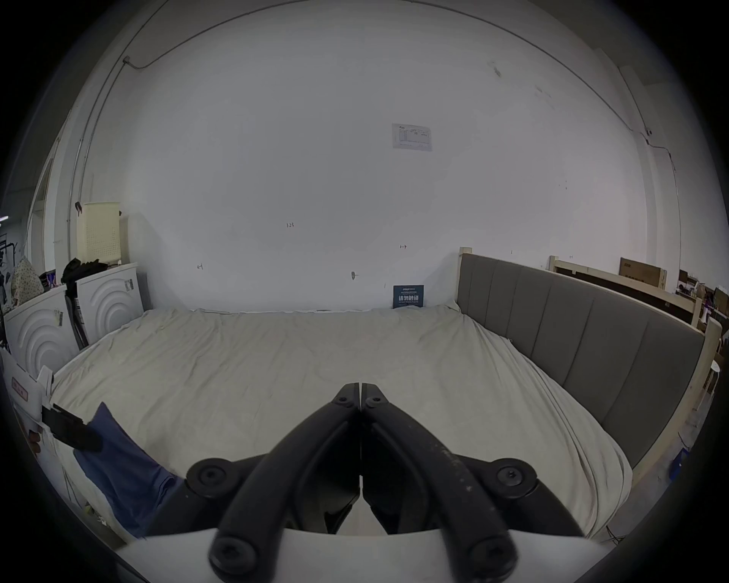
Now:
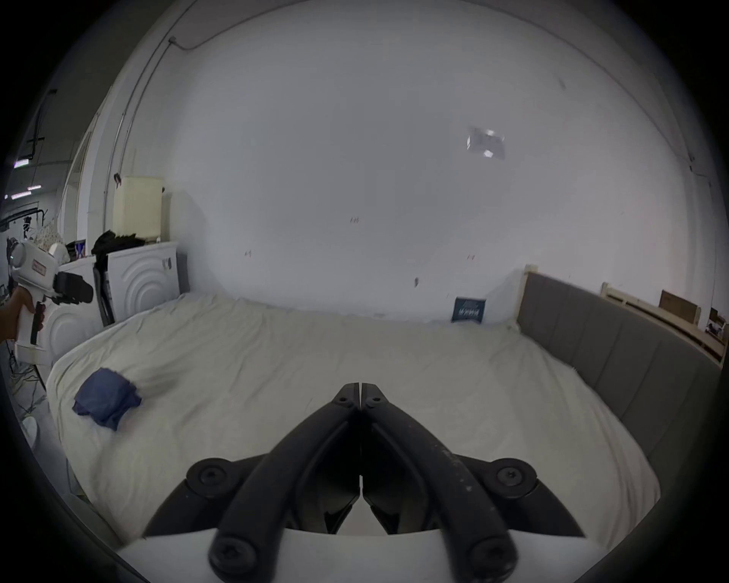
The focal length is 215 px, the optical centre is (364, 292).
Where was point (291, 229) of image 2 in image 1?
[235, 239]
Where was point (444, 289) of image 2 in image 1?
[381, 279]
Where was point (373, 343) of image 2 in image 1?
[310, 335]
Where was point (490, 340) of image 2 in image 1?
[425, 321]
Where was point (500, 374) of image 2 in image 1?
[427, 351]
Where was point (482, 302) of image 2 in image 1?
[420, 287]
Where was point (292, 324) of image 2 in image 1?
[240, 326]
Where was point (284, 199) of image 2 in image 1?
[227, 212]
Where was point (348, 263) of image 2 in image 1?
[288, 265]
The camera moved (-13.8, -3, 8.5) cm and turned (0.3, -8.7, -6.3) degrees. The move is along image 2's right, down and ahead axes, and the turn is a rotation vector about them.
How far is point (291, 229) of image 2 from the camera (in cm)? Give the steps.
In image 1: (235, 239)
Lens distortion: too large to triangulate
Estimated depth ≈ 108.6 cm
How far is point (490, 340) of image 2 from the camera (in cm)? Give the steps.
In image 1: (425, 321)
Lens distortion: too large to triangulate
Estimated depth ≈ 80.7 cm
